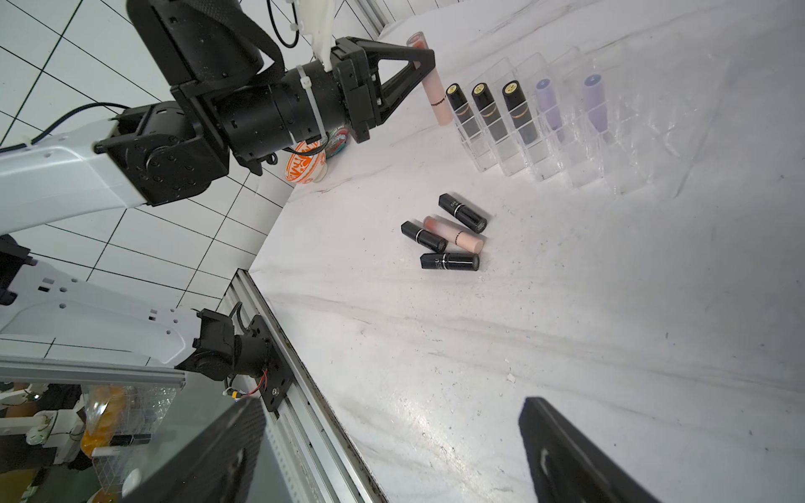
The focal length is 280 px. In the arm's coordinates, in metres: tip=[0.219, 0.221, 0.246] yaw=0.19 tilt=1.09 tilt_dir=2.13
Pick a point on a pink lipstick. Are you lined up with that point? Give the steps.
Pink lipstick: pixel (436, 93)
Going straight down, the gripper lands at: (536, 420)
Offset right in the picture ≈ -0.007 m
Offset up in the picture ≈ 0.277 m
Picture right, in the arm's axes = (cos(yaw), sin(yaw)) = (cos(0.19), sin(0.19)) = (0.982, 0.189)
Picture up, in the arm's axes = (-sin(yaw), cos(yaw)) = (-0.189, 0.982)
Move = offset right × picture right + offset up × picture up = -0.007 × (0.982, 0.189) + 0.277 × (-0.189, 0.982) = (-0.059, 0.271) m
New position = tip + move = (0.219, 0.221) + (-0.059, 0.271) = (0.160, 0.492) m
Distance to move = √((-0.059)² + 0.271²) = 0.277 m
Lined up (within 0.02 m)? 0.277 ≥ 0.02, so no
